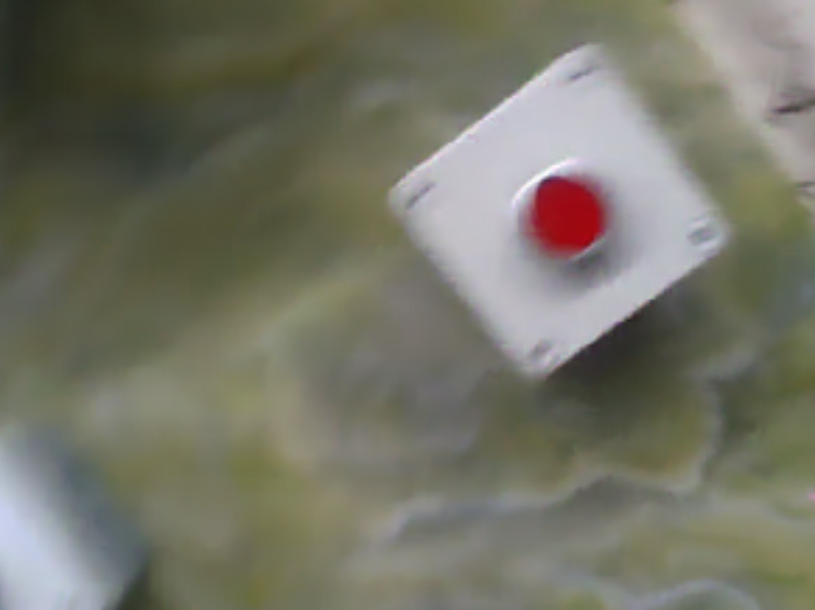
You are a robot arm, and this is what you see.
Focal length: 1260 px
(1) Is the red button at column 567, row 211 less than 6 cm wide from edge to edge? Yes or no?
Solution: yes
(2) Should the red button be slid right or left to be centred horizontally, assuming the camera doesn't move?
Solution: left
